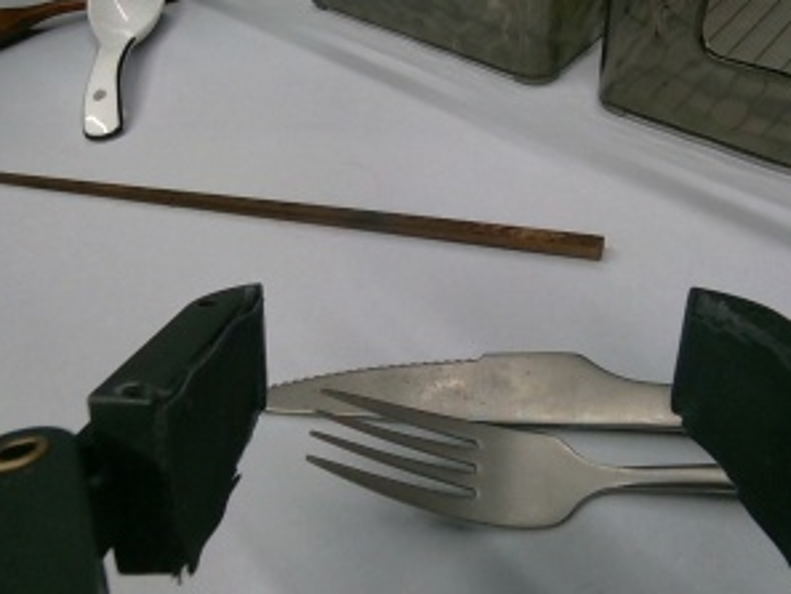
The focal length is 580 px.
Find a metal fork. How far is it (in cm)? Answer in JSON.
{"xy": [523, 480], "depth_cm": 13.3}
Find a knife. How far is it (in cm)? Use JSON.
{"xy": [512, 387], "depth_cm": 14.8}
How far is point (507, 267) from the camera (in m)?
0.17
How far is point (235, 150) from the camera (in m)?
0.23
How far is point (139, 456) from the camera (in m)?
0.06
